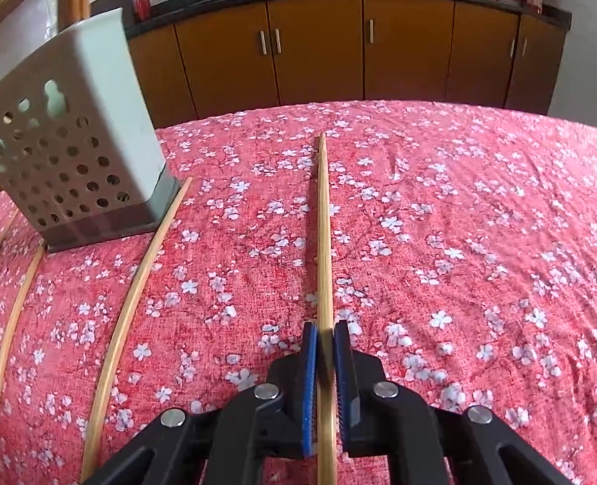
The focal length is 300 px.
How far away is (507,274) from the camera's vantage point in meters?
0.136

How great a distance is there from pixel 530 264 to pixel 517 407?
86 millimetres

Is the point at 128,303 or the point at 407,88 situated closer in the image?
the point at 128,303

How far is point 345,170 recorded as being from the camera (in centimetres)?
21.0

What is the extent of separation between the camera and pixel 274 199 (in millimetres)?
197

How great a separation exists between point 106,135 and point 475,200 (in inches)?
9.12

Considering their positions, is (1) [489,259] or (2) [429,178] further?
(2) [429,178]

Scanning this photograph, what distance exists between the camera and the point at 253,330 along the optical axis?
13.6 cm

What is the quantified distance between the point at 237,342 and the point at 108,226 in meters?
0.134

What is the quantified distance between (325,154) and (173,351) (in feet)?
0.557

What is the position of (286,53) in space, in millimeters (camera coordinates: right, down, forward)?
(-66, -784, 1088)

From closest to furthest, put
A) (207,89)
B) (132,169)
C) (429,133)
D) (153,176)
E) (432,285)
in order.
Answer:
1. (432,285)
2. (132,169)
3. (153,176)
4. (429,133)
5. (207,89)

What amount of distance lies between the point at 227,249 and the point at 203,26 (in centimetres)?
122.6

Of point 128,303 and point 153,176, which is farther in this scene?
point 153,176

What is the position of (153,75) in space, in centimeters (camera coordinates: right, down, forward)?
(-64.6, -72.9, 107.7)

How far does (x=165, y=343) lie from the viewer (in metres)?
0.135

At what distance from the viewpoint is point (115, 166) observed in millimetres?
154

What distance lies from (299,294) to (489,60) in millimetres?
1585

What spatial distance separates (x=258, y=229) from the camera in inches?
7.07

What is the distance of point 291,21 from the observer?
98.3 cm

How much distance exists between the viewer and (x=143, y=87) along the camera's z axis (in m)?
1.109

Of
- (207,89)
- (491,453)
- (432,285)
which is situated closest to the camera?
(491,453)

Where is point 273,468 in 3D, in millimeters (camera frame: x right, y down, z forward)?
(-12, 86, 93)
